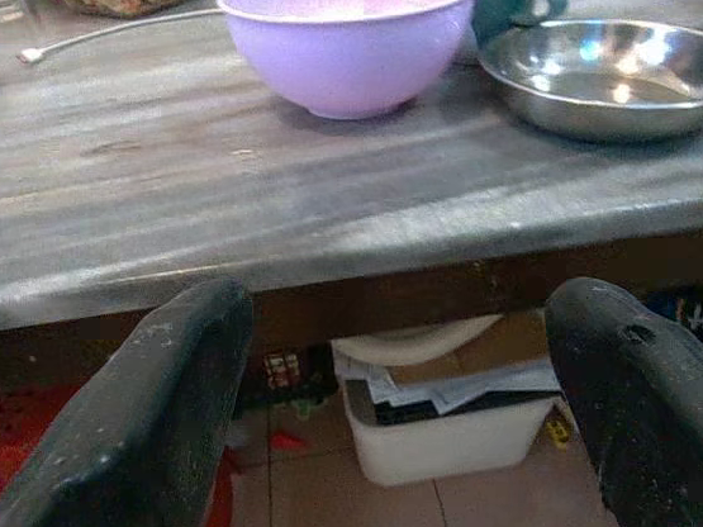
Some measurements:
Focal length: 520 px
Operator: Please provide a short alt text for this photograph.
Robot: Two dark gripper fingers extend toward a grey streaked tabletop holding bowls, with a white container on the tiled floor below.
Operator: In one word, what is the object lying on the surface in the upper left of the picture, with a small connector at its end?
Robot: Cable
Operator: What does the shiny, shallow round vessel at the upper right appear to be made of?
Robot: It appears to be made of metal, possibly stainless steel.
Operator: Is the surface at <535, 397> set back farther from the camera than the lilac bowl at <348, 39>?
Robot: Yes.
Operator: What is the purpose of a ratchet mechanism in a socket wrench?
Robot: It allows the handle to swing back without turning the fastener, so that the user need not reposition the wrench after each stroke.
